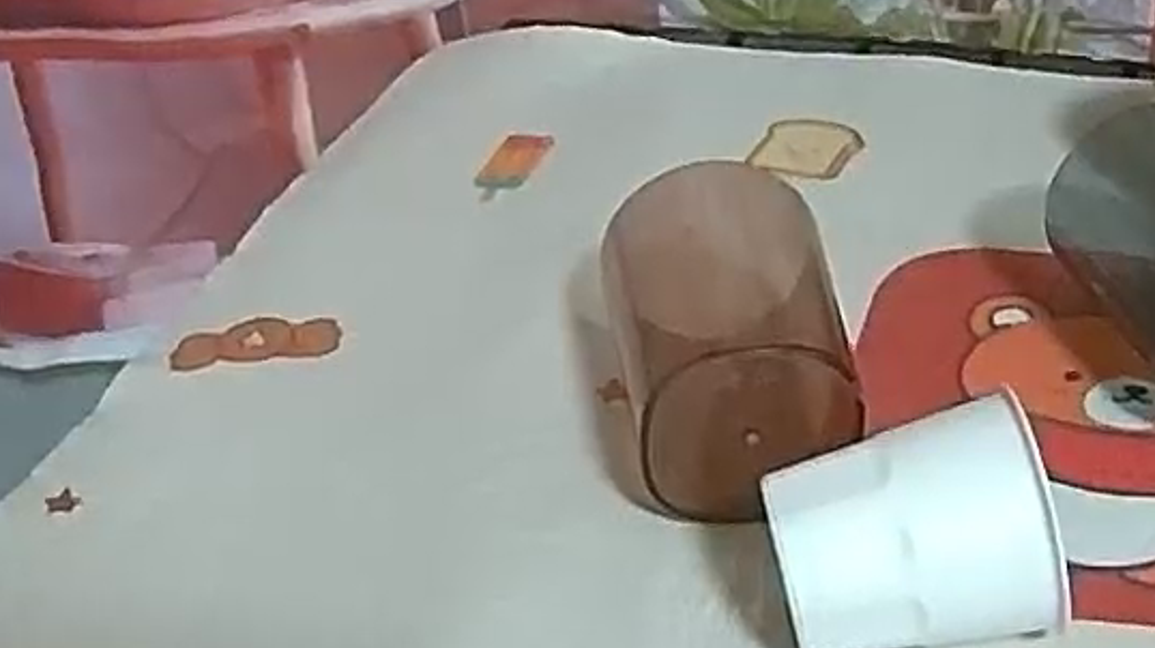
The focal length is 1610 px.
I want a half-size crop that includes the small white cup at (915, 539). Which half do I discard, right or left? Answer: left
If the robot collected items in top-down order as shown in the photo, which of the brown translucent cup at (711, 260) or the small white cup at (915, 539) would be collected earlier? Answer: the brown translucent cup
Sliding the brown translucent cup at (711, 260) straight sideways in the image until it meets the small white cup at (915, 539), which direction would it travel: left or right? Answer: right
